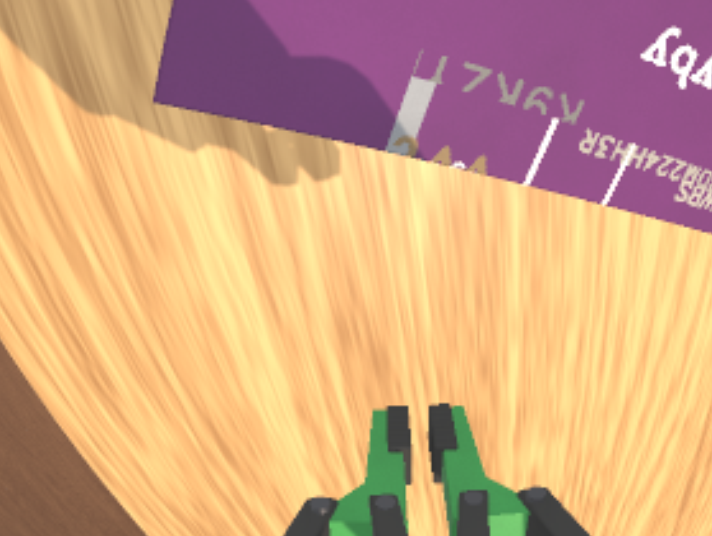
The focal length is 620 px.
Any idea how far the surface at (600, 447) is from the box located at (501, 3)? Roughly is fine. 35 cm
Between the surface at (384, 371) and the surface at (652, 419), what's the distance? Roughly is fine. 20 cm
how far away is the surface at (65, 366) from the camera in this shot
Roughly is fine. 28 cm
